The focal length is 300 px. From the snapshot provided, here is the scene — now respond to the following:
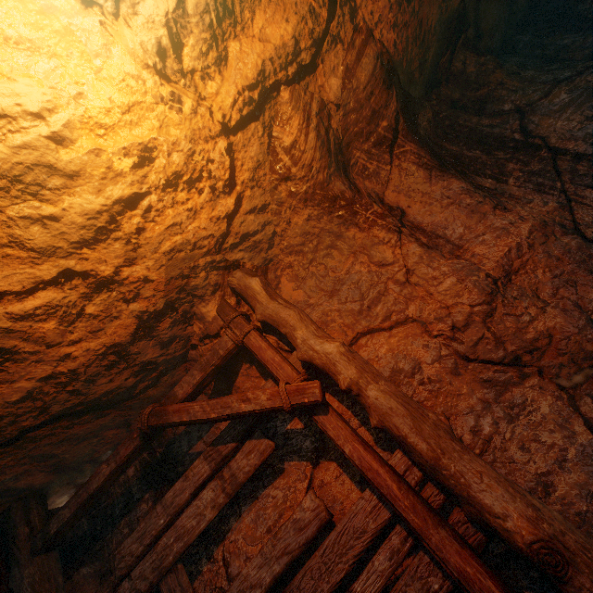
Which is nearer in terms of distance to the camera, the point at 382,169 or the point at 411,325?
the point at 411,325

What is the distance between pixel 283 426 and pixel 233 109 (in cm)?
317

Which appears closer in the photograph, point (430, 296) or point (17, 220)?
point (17, 220)

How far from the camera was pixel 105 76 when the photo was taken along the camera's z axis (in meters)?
1.92

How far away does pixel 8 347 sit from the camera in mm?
2371

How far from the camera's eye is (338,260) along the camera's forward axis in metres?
3.79

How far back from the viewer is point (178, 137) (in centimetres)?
244

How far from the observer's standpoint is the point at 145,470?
372 cm

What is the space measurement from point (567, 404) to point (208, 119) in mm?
4131

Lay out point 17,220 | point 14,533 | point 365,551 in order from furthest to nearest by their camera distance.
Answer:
point 14,533 → point 365,551 → point 17,220

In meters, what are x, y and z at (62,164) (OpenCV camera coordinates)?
(-1.59, -0.90, 2.02)

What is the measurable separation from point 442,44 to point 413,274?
3337mm

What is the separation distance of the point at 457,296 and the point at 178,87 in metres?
3.12

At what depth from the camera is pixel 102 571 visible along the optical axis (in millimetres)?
3182

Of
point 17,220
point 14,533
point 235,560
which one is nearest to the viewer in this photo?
point 17,220

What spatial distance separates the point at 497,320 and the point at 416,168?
2.04 metres

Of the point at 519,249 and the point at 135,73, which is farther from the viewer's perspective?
the point at 519,249

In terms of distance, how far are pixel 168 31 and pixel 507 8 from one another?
5.21 meters

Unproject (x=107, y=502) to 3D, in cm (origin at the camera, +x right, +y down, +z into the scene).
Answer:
(-236, 258, 371)

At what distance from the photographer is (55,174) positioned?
2.02 m

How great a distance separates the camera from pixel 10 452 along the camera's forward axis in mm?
2893

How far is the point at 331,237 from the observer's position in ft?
12.4

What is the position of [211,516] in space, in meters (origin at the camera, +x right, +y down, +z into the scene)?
(-0.75, 1.96, 2.64)
